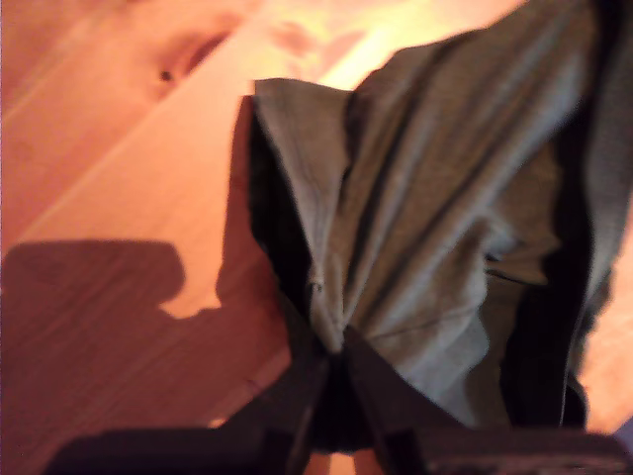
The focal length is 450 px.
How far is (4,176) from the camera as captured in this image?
0.230m

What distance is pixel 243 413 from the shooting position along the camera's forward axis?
3.35 inches

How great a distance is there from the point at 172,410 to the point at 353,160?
17.1 cm

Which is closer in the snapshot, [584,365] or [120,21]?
[120,21]

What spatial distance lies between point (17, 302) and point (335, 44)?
217 mm

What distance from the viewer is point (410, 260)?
0.747 ft

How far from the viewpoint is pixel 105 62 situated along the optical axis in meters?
0.228

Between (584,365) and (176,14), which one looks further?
(584,365)

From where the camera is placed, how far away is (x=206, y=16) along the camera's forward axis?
229mm

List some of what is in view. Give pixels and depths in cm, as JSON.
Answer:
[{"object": "cloth", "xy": [435, 218], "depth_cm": 23.1}]

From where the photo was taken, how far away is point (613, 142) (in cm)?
24.3

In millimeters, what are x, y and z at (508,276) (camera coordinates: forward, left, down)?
(257, -104, 17)

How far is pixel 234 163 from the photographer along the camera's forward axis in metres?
0.239

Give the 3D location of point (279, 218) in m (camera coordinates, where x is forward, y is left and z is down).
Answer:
(0.234, 0.025, -0.015)

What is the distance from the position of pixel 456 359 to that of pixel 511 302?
47mm

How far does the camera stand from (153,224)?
0.239m

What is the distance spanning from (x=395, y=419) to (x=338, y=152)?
0.159 m
